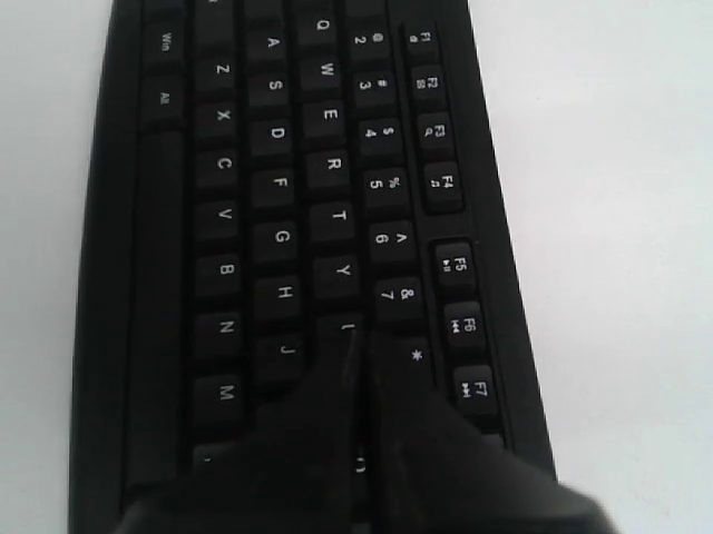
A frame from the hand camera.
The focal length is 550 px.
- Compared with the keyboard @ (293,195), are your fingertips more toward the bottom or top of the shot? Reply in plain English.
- The fingertips are closer to the bottom edge than the keyboard @ (293,195).
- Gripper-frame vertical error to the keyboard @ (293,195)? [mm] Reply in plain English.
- Looking through the wrist camera, the vertical separation between the gripper's forward line and the keyboard is 25mm up.
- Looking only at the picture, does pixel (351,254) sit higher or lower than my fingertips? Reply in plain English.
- In the picture, pixel (351,254) appears higher than the fingertips.
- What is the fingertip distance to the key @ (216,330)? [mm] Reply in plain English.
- The key @ (216,330) lies roughly 67mm from the fingertips.
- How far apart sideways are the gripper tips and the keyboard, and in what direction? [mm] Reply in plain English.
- The left/right gap between the gripper fingers and the keyboard measures 21mm to the left.
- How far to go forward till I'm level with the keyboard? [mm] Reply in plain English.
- The forward offset of the keyboard from the gripper's fingertips along the tool axis is 76mm.
